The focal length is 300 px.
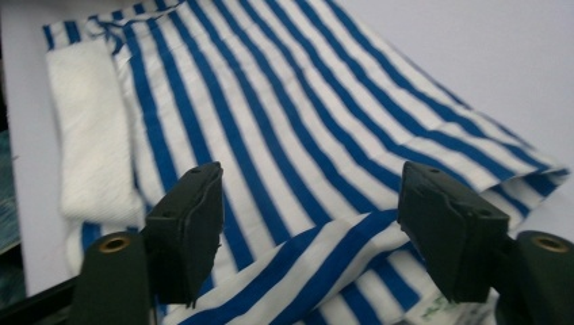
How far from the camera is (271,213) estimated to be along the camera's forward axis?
0.495 ft

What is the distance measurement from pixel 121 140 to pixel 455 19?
27.0 centimetres

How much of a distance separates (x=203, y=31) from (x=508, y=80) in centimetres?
23.1

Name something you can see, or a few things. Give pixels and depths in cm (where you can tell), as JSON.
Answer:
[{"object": "cloth", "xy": [271, 136], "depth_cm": 18.0}, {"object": "white collar band", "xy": [87, 129]}]

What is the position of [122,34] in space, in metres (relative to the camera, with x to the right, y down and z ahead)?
(-0.138, -0.108, 0.246)

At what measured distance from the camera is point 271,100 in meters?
0.197

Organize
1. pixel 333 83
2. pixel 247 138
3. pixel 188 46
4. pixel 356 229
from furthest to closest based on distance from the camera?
pixel 188 46 → pixel 333 83 → pixel 247 138 → pixel 356 229

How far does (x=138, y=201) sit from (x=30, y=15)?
23.9 centimetres

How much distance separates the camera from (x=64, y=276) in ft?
0.453

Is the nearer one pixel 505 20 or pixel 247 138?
pixel 247 138

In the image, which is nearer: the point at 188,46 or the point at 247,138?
the point at 247,138

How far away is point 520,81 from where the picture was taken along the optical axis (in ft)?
0.643

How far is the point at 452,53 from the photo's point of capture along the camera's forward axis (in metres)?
0.216

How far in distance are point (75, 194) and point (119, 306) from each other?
143 millimetres

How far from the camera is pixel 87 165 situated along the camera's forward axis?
171 millimetres

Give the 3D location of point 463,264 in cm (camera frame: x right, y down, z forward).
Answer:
(4.1, 2.4, 6.8)

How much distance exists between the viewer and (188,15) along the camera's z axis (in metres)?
0.259

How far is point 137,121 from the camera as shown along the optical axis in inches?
7.53
